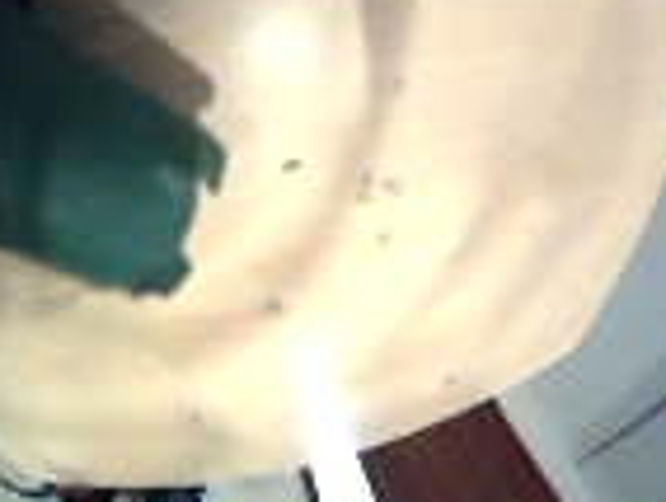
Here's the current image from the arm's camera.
i need the depth for the spot at pixel <171, 405>
Roughly is fine.
~7 in
Which is farther away in this picture, the spot at pixel <161, 424> or the spot at pixel <354, 100>?
the spot at pixel <161, 424>
Depth of the spot at pixel <368, 138> from the viewer? Roughly is fine.
~4 in
whats closer to the camera the spot at pixel <185, 58> or the spot at pixel <640, 274>
the spot at pixel <185, 58>
Guess how far the spot at pixel <274, 110> is from the lens. Roughly is fine.
~3 in
I'm wondering how far the spot at pixel <368, 138> is from the spot at pixel <171, 405>. Roughly is fine.
~6 in
